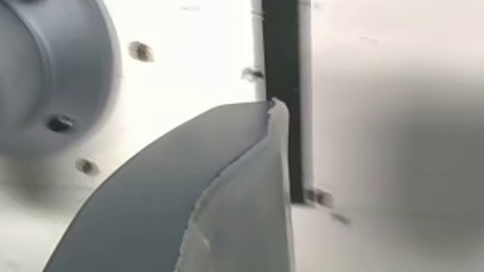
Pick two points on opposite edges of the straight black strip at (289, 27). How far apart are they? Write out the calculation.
Physical size ≈ 2.1 cm
Edges: (259, 29), (309, 27)
Size in the image = sqrt((309 - 259)^2 + (29 - 27)^2) = 50 px
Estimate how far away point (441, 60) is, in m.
0.25
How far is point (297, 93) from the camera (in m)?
0.27
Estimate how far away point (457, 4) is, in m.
0.24
